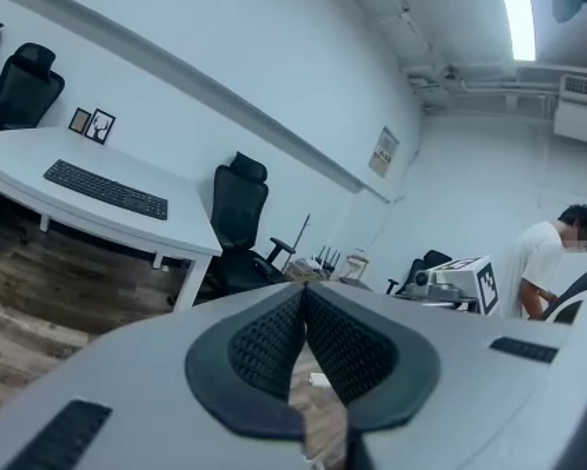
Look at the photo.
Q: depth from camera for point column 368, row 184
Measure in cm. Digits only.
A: 244.6
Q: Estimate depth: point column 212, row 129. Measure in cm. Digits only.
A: 141.9
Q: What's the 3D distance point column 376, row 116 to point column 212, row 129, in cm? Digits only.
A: 185.6
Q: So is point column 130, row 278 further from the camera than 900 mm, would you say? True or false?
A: True.
